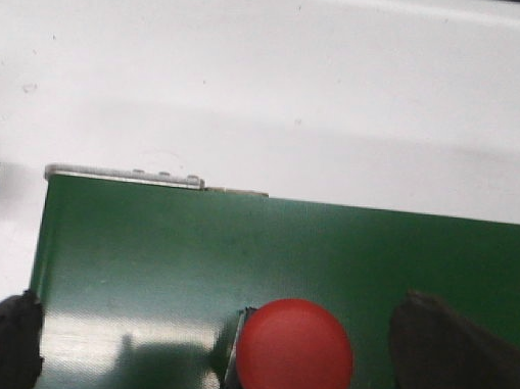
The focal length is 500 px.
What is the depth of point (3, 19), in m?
0.346
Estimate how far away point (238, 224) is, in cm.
24.8
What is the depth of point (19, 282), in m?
0.300
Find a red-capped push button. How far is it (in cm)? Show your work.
Pixel: (293, 350)
Edges: (236, 359), (351, 359)
Size in the image = 351 - 236 = 115 px
Real size ≈ 3.6 cm
Distance from the camera = focal length · real size / size in the image = 500 · 3.6 / 115 = 15.7 cm
